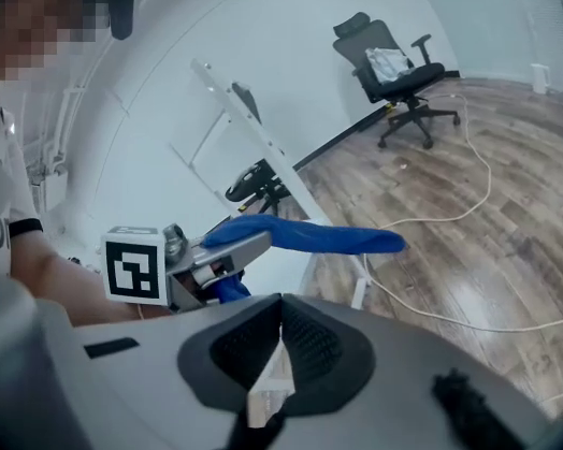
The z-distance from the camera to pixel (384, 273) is 0.591 meters.
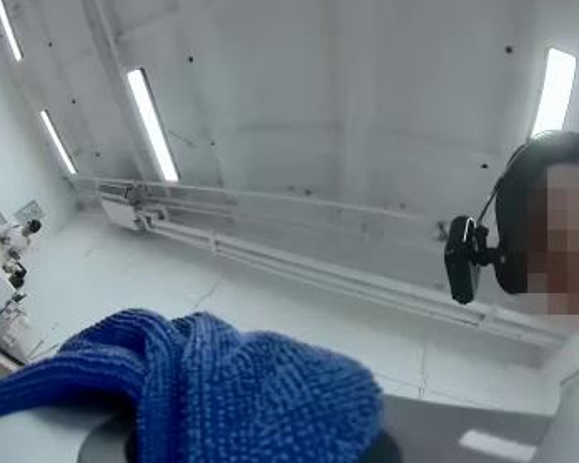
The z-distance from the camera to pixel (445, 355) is 2.286 meters.
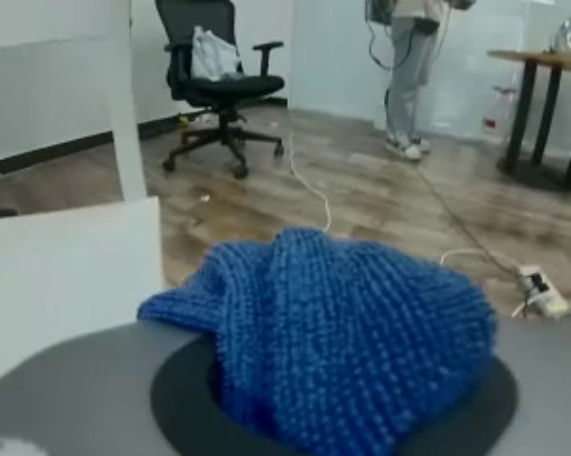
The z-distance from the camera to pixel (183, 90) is 1.327 meters.
